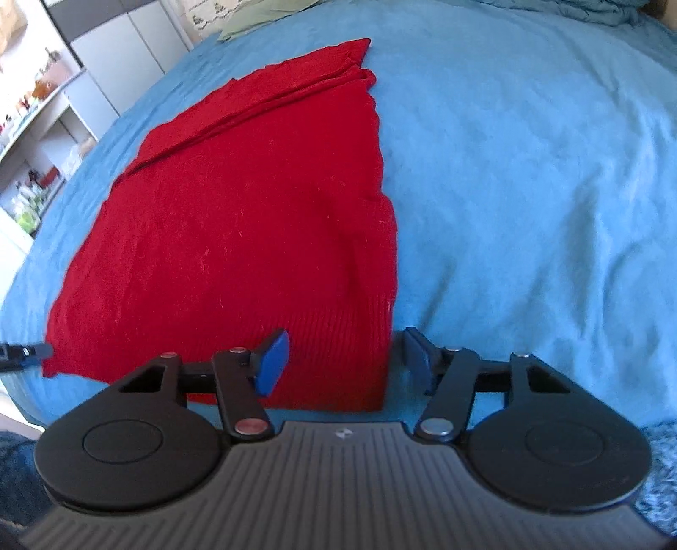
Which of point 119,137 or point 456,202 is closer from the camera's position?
point 456,202

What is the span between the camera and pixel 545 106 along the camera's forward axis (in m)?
0.210

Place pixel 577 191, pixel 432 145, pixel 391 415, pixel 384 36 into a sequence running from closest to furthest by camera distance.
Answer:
pixel 391 415 < pixel 577 191 < pixel 432 145 < pixel 384 36

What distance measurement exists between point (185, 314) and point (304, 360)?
97mm

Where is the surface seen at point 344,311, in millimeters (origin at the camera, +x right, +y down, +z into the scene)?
(0, 22, 152)

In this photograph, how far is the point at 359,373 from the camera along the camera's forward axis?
5.27 inches

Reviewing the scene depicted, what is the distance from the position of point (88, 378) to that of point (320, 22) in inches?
35.29

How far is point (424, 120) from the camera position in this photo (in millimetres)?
241

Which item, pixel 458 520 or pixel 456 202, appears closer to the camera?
pixel 458 520

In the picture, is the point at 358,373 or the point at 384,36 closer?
the point at 358,373

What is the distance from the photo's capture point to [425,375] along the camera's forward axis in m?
0.095

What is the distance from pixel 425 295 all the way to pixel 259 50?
0.815m

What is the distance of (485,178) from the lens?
0.187 metres

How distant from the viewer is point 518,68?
0.255 m

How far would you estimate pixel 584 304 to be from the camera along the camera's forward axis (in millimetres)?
127

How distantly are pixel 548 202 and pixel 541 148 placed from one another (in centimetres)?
5.7

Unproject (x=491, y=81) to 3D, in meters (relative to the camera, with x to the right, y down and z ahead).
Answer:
(0.148, -0.184, 0.252)

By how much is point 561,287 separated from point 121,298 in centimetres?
30.8

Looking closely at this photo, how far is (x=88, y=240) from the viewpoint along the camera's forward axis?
35.5cm

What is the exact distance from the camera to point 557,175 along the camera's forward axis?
0.554 feet

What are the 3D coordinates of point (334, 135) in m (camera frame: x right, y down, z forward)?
(-0.008, -0.113, 0.258)

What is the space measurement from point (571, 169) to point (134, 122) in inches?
40.51

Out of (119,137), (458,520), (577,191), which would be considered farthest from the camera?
(119,137)
